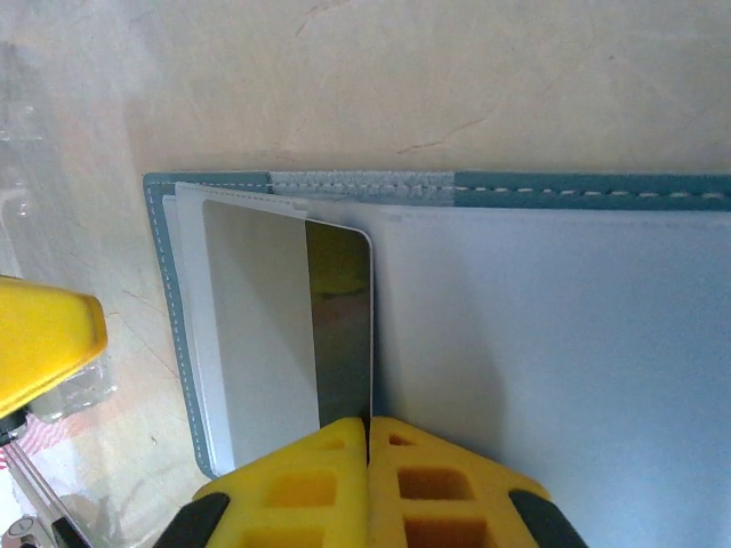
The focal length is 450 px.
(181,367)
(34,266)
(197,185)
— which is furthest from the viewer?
(34,266)

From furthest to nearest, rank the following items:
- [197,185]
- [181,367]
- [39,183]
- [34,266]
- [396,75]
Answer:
[34,266]
[39,183]
[181,367]
[197,185]
[396,75]

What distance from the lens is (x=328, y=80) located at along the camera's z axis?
0.085 metres

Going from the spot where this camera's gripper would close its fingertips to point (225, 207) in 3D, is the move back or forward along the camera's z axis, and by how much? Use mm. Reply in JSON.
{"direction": "forward", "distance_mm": 18}

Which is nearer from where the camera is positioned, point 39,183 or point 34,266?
point 39,183

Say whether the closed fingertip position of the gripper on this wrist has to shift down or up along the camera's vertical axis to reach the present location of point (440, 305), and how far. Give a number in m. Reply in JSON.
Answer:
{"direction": "up", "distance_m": 0.030}

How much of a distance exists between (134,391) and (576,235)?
19.8cm

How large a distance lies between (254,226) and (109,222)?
0.094 m

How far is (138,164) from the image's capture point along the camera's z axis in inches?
5.57

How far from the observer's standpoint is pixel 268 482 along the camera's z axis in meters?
0.068

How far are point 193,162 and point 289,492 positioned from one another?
8.9cm

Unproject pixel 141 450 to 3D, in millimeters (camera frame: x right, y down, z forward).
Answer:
(-106, 85, 215)

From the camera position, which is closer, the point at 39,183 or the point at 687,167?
the point at 687,167

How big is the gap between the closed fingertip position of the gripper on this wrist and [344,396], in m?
0.012

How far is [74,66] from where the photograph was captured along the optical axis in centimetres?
15.2

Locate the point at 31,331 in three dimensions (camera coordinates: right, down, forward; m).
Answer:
(-0.072, 0.012, 0.098)

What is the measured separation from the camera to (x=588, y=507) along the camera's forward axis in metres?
0.073

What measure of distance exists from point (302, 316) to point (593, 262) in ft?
0.204

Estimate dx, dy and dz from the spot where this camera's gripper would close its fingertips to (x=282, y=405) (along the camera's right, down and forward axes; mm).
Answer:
(-22, -1, 25)

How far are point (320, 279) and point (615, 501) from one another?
0.065 meters

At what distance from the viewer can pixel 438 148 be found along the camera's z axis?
0.245 feet

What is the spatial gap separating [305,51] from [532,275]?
0.198 feet

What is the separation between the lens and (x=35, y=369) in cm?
9.7

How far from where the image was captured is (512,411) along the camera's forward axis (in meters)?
0.077

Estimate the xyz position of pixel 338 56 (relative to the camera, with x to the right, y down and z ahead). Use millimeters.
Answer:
(-4, -41, 83)

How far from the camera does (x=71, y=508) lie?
0.368m

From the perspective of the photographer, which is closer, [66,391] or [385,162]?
[385,162]
